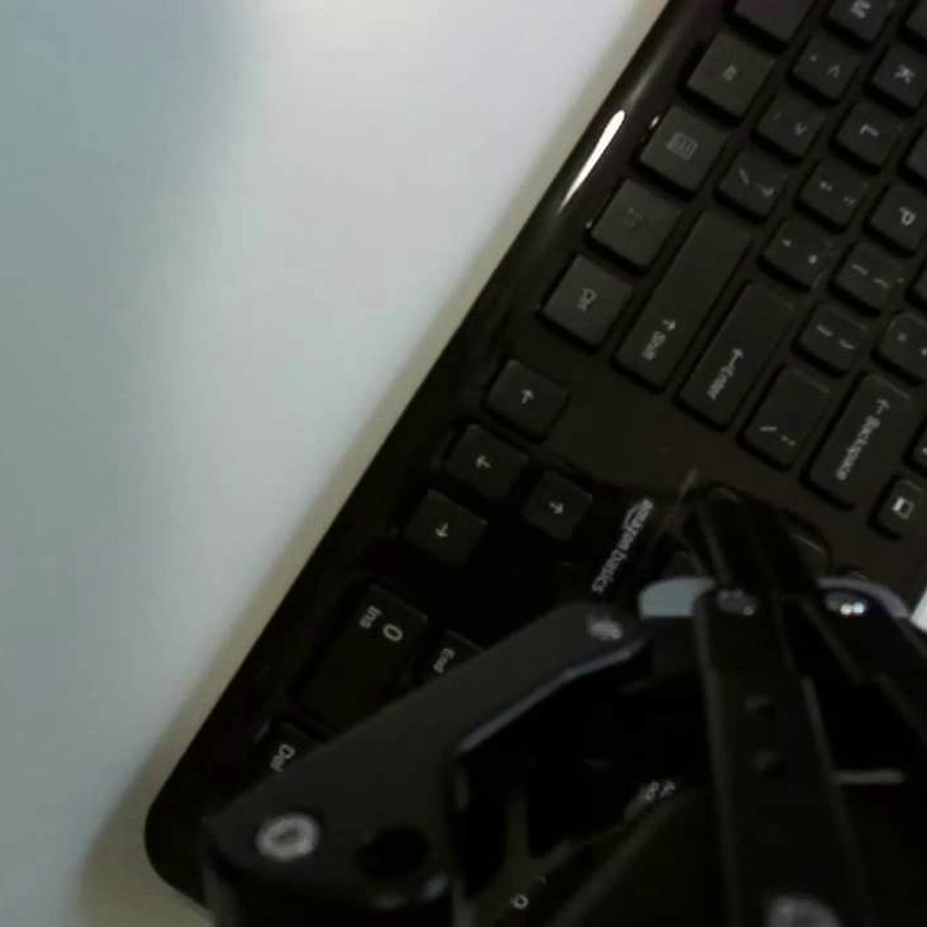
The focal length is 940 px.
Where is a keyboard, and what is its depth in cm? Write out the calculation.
Pixel: (765, 323)
Edge pixels: (480, 296), (926, 582)
Apparent size = √((926 - 480)² + (582 - 296)²) = 530 px
True size ≈ 13.5 cm
Depth = focal length × true size / apparent size = 940 × 13.5 / 530 = 23.9 cm
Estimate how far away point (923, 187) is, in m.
0.250
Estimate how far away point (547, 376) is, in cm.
23.4
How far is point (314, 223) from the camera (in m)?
0.245
